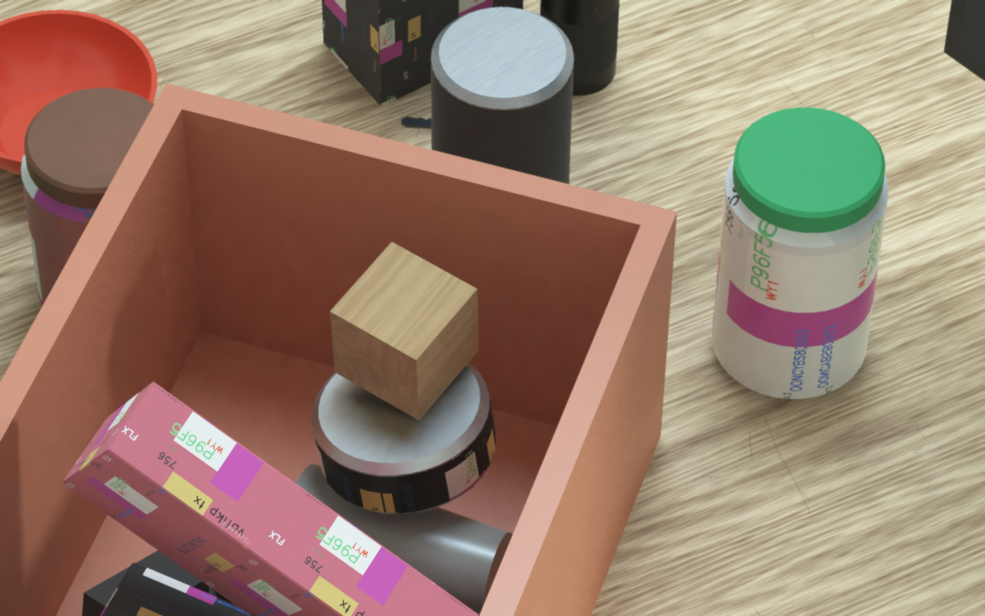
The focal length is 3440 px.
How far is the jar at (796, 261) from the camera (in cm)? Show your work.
True span ≈ 15.5 cm
Opposite edges: (780, 398), (816, 108)
Span in pixels = √((816 - 780)² + (398 - 108)²) = 292 px
Distance from the camera = focal length × true span / span in pixels = 3440 × 15.5 / 292 = 182.6 cm
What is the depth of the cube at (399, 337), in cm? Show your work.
True span ≈ 6.8 cm
Opposite edges: (369, 391), (439, 269)
Span in pixels = √((439 - 369)² + (391 - 269)²) = 141 px
Distance from the camera = focal length × true span / span in pixels = 3440 × 6.8 / 141 = 165.9 cm
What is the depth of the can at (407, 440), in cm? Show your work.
True span ≈ 8.4 cm
Opposite edges: (316, 447), (495, 434)
Span in pixels = √((495 - 316)² + (447 - 434)²) = 179 px
Distance from the camera = focal length × true span / span in pixels = 3440 × 8.4 / 179 = 161.4 cm
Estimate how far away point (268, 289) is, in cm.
175.1
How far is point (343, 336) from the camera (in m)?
1.60
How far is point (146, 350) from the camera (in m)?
1.71
